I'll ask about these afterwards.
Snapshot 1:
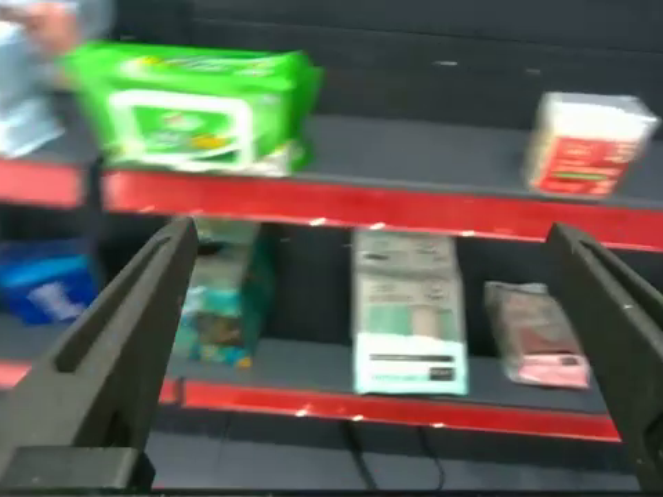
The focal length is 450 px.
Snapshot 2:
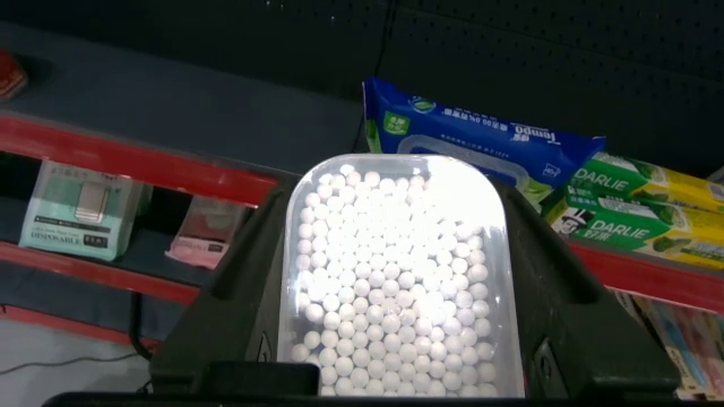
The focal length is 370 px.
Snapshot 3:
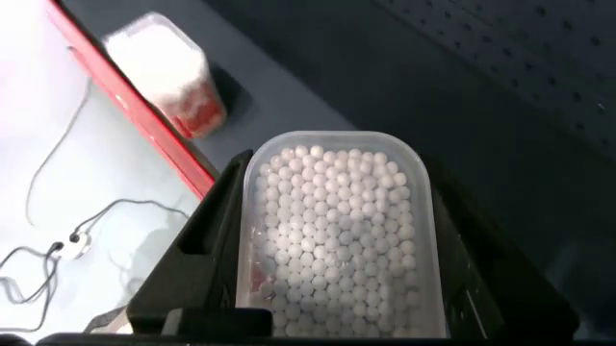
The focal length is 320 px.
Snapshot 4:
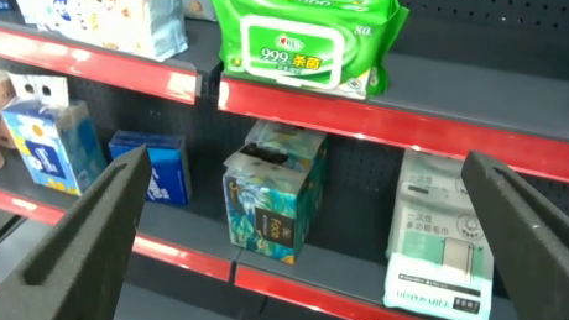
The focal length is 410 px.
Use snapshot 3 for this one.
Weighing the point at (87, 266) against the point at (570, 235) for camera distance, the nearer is the point at (570, 235).
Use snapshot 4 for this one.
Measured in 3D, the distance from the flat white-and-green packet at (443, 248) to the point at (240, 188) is 364 mm.
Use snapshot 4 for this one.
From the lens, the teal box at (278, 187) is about 642 mm away.
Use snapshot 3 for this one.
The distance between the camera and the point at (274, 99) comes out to 352 mm.
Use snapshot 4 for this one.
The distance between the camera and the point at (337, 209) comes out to 857 mm.
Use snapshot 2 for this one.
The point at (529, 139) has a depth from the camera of 301 mm.
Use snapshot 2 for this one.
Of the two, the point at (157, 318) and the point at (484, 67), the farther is the point at (157, 318).
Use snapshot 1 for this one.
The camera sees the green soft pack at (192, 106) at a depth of 388 mm.
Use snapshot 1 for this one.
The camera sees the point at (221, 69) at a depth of 388 mm.
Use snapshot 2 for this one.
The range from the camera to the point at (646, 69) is 512 mm.
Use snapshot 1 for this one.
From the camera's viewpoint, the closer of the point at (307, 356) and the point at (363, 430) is the point at (307, 356).
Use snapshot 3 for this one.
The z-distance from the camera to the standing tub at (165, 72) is 270 mm.
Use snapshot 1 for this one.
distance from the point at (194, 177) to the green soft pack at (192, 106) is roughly 77 mm
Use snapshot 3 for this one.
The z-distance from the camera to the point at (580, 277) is 272 mm.
